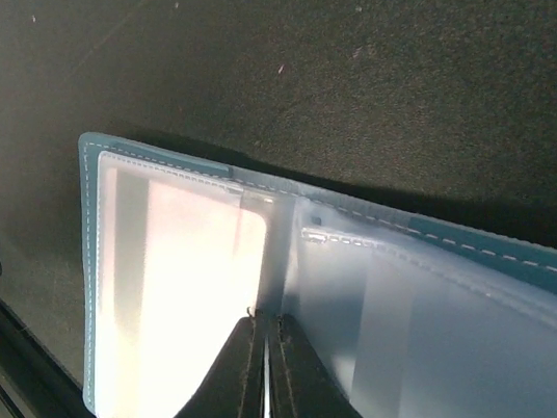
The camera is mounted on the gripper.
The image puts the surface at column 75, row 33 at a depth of 0.131m.
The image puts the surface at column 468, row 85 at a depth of 0.071m.
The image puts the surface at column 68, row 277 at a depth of 0.158m.
